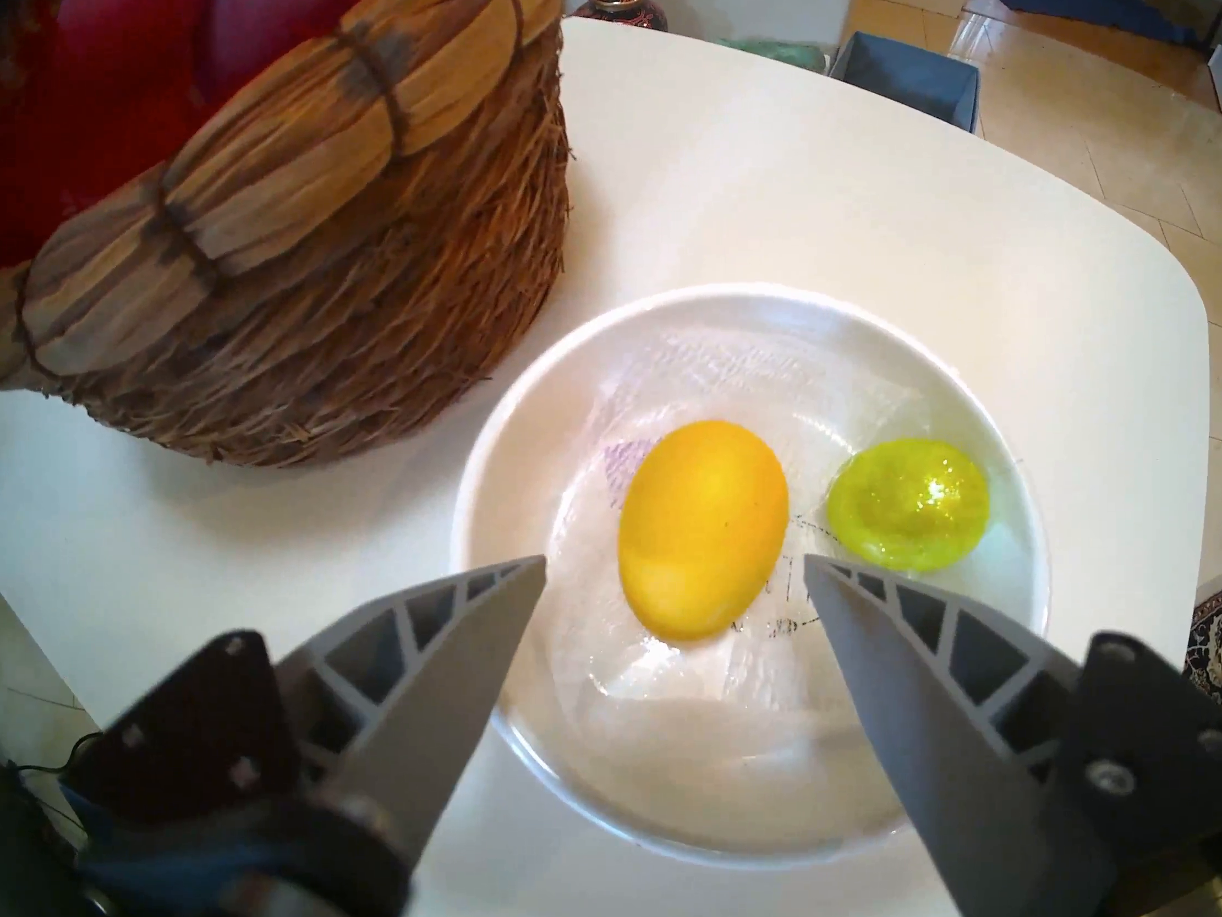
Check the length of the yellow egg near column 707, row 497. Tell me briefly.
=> Lengthwise, the yellow egg near column 707, row 497 comes in at around 2.1 inches.
